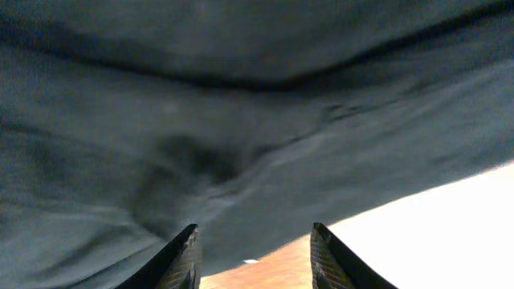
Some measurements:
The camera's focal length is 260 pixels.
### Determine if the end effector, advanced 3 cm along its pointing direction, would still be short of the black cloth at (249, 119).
yes

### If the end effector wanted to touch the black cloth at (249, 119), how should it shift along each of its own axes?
left: 0.3 cm, up: 2.9 cm and forward: 4.4 cm

